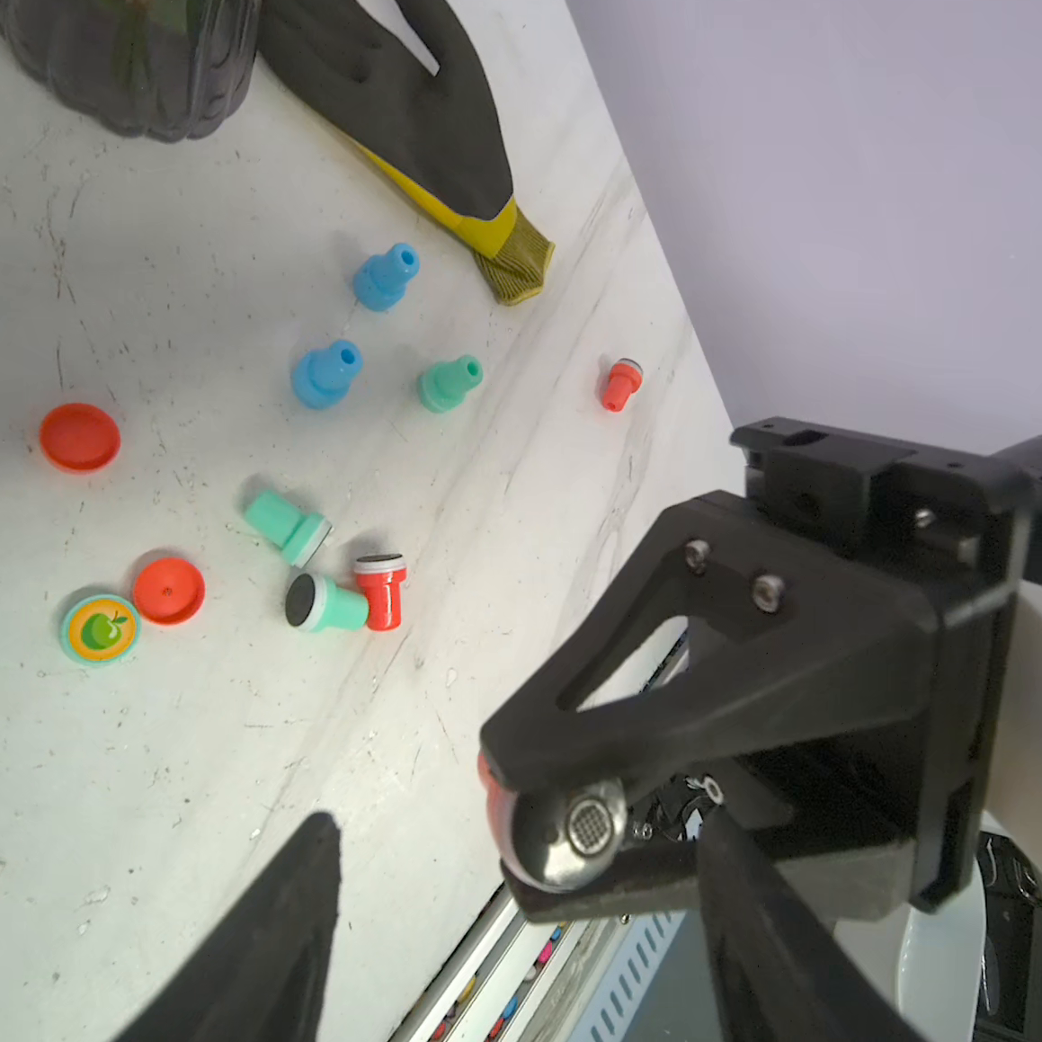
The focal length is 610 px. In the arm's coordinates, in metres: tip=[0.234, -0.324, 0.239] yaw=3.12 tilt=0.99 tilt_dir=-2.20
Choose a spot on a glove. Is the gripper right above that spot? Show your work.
Glove: pixel (424, 120)
Where the gripper would land: (182, 753)
Gap right in the picture ≈ 0.082 m
Gap up in the picture ≈ 0.348 m
Picture right, in the arm's axes = (cos(yaw), sin(yaw)) = (cos(3.12), sin(3.12)) = (-1.000, 0.022)
Picture up, in the arm's axes = (-sin(yaw), cos(yaw)) = (-0.022, -1.000)
Move = gap right × picture right + gap up × picture up = 0.082 × (-1.000, 0.022) + 0.348 × (-0.022, -1.000) = (-0.090, -0.346) m
Goal = tip + move = (0.234, -0.324) + (-0.090, -0.346) = (0.144, -0.670) m
Length of the move = √((-0.090)² + (-0.346)²) = 0.358 m
Lined up (within 0.02 m)? 0.358 ≥ 0.02, so no
